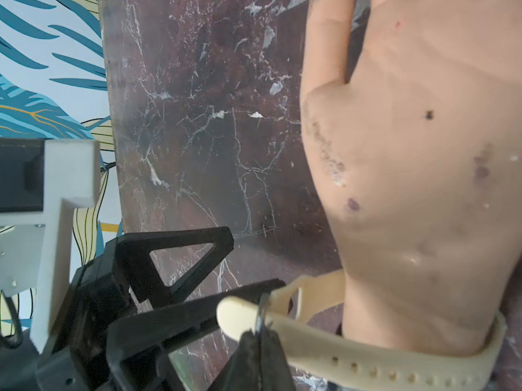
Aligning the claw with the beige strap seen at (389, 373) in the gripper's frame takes 40 mm right and 6 mm down.
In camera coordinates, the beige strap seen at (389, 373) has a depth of 95 mm.
